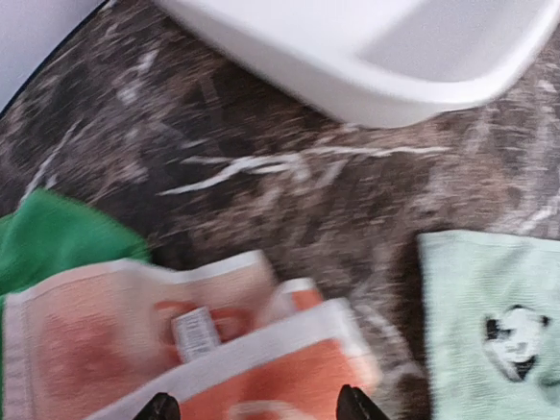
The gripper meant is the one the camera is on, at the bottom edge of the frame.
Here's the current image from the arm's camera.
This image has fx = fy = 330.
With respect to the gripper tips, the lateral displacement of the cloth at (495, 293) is 0.134 m right.
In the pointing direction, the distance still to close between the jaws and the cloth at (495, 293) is 0.059 m.
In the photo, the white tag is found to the left of the gripper.
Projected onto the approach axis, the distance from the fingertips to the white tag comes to 0.044 m.
